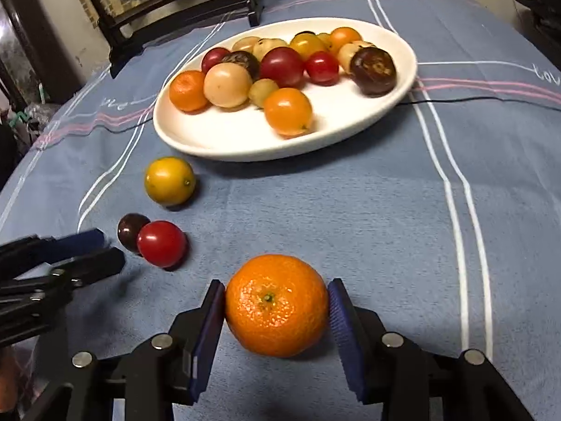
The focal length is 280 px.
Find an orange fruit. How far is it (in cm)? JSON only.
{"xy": [275, 297], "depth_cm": 10.2}
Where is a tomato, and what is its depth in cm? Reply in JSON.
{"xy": [322, 65], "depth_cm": 23.1}
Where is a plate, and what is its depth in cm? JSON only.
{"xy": [239, 134], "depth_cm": 23.4}
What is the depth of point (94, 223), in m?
0.22
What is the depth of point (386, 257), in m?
0.14
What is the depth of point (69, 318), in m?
0.17
